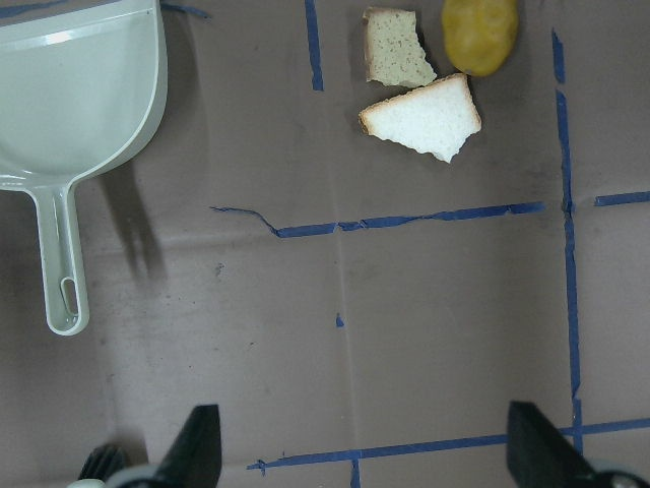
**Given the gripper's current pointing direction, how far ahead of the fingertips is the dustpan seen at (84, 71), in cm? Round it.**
31

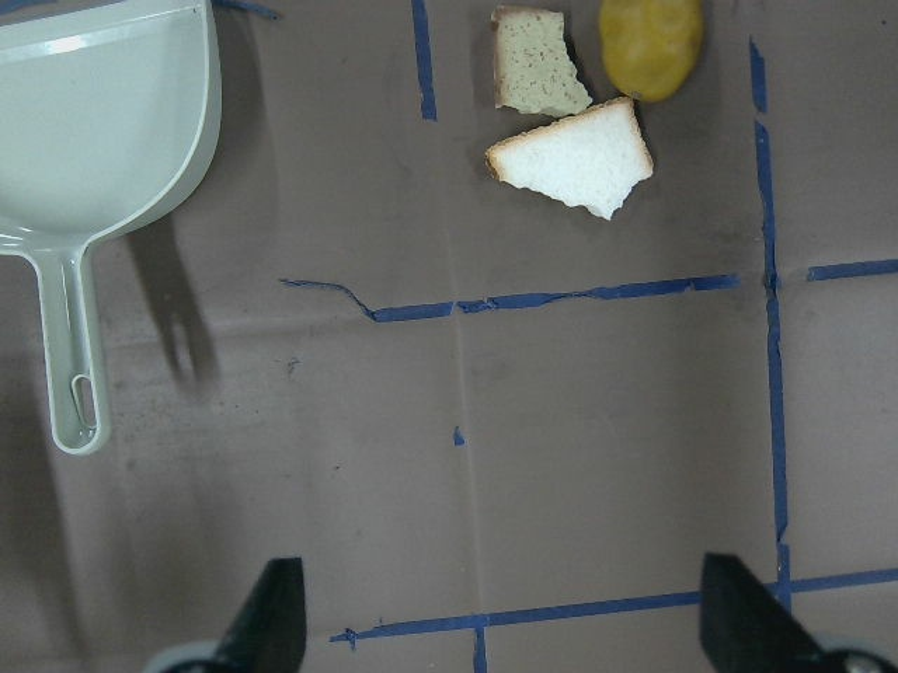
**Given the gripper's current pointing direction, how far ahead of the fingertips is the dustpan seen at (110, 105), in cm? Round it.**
31

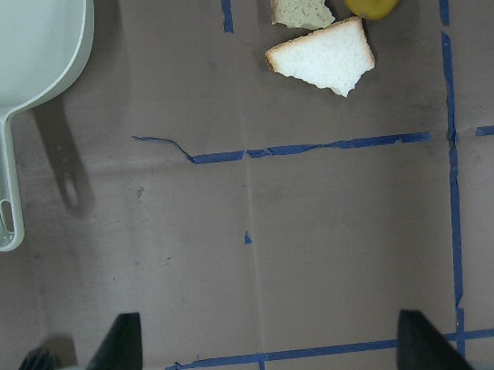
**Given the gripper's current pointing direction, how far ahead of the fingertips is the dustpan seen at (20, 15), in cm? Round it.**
31

